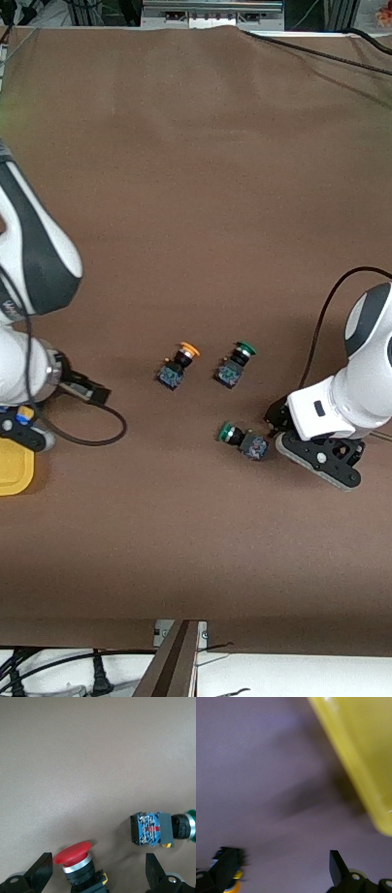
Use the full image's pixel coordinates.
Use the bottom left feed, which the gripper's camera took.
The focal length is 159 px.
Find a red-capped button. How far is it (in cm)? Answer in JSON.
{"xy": [75, 854], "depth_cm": 15.1}
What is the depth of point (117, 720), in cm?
21.3
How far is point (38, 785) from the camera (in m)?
0.18
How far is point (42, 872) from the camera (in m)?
0.13
